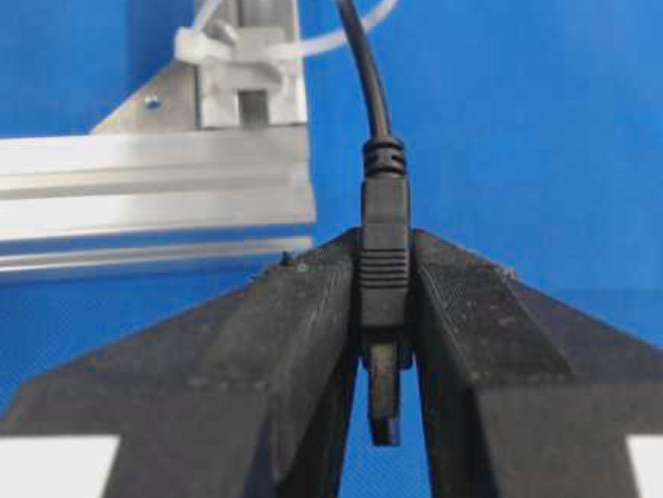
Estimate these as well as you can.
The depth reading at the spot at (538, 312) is 10 cm.
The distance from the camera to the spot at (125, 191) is 26 cm.
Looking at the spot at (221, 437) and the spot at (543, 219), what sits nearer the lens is the spot at (221, 437).
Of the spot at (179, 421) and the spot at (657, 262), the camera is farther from the spot at (657, 262).
